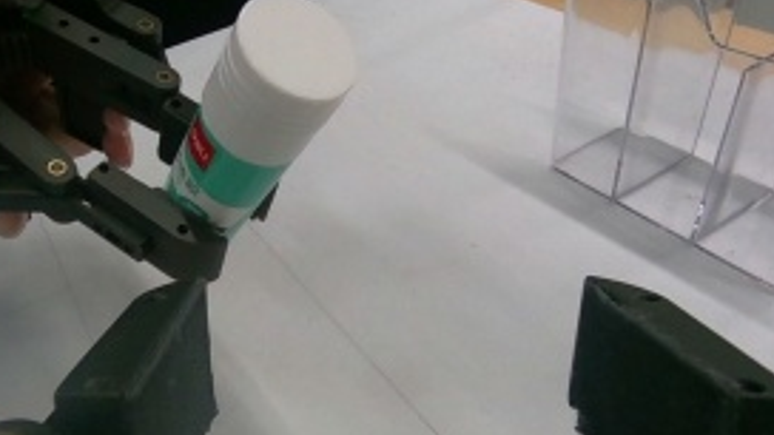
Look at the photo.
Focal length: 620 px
I'm curious how wide the glue stick is.
2.6 centimetres.
Guess the length of the glue stick.
5.9 centimetres.
Say the depth of the glue stick.
12.7 centimetres.
